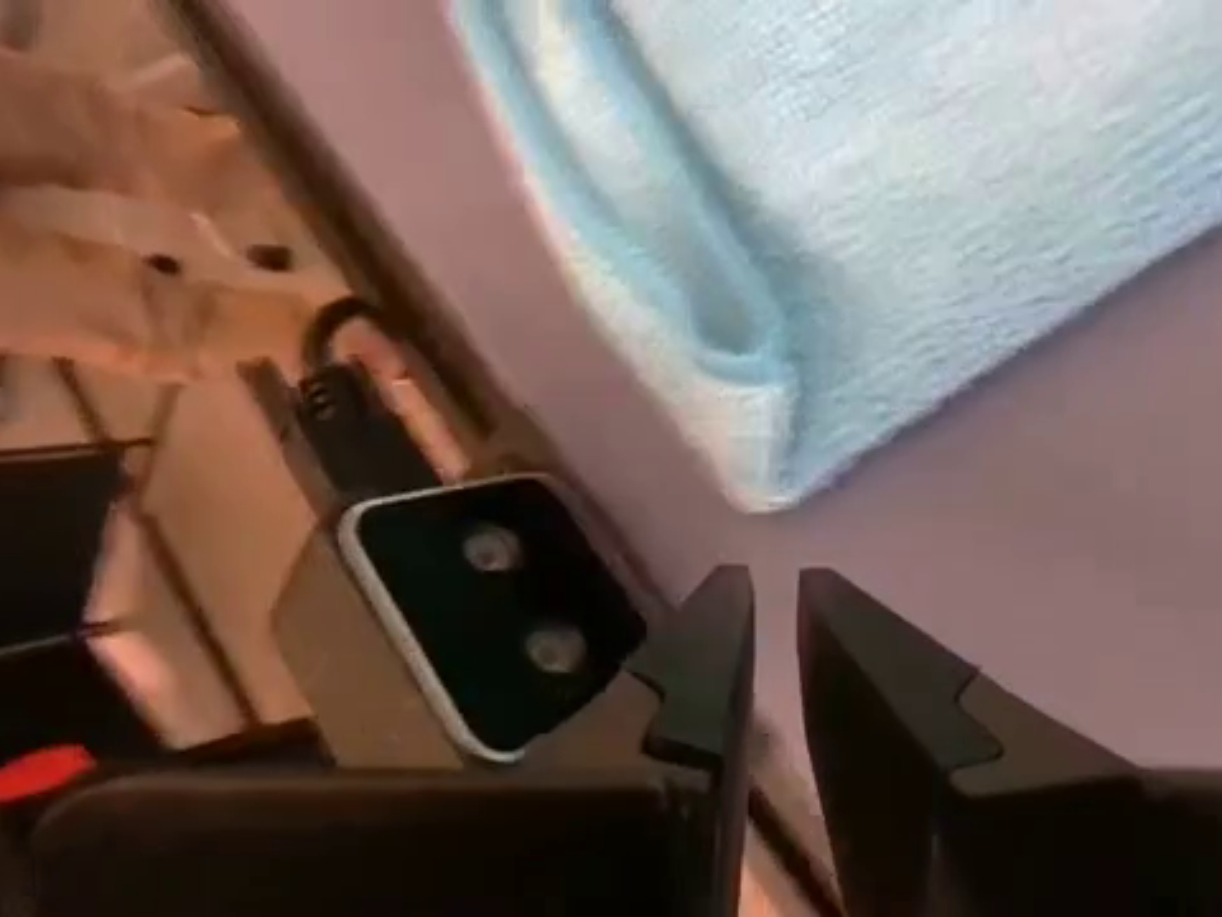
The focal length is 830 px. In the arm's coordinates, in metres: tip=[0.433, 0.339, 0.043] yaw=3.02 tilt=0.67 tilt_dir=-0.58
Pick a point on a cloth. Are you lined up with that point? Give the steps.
Cloth: pixel (854, 187)
Going straight down, the gripper lands at: (903, 549)
Offset right in the picture: about -0.009 m
Offset up in the picture: about 0.062 m
Picture right, in the arm's axes = (cos(yaw), sin(yaw)) = (cos(3.02), sin(3.02)) = (-0.993, 0.121)
Picture up, in the arm's axes = (-sin(yaw), cos(yaw)) = (-0.121, -0.993)
Move = offset right * picture right + offset up * picture up = -0.009 * (-0.993, 0.121) + 0.062 * (-0.121, -0.993) = (0.001, -0.063) m
New position = tip + move = (0.433, 0.339) + (0.001, -0.063) = (0.434, 0.276) m
Length of the move = sqrt(0.001^2 + (-0.063)^2) = 0.063 m
Lined up (within 0.02 m)? 0.063 >= 0.02, so no
